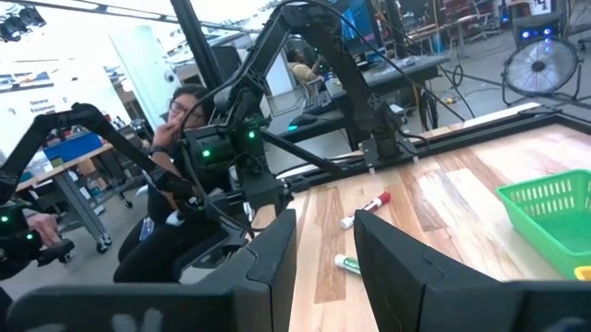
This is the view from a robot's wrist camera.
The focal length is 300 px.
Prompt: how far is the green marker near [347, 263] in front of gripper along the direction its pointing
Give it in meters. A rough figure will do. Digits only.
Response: 0.28

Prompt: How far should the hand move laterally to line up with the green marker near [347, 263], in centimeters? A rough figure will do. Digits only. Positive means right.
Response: +7

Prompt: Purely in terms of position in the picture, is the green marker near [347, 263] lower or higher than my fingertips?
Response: lower

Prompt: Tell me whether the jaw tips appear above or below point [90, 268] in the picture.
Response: above

